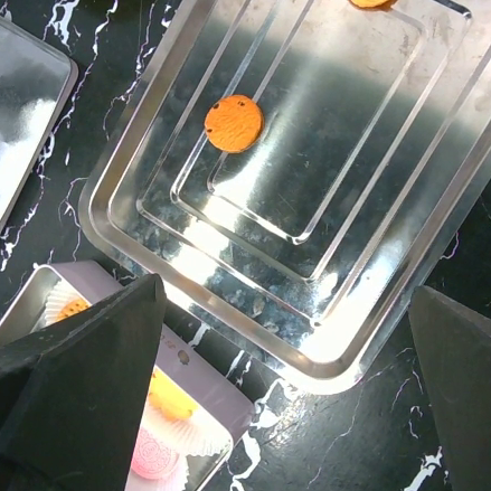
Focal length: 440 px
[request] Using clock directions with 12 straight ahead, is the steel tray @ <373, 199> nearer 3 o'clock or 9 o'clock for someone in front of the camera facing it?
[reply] 9 o'clock.
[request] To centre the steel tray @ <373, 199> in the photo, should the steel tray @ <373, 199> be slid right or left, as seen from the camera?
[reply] Left.
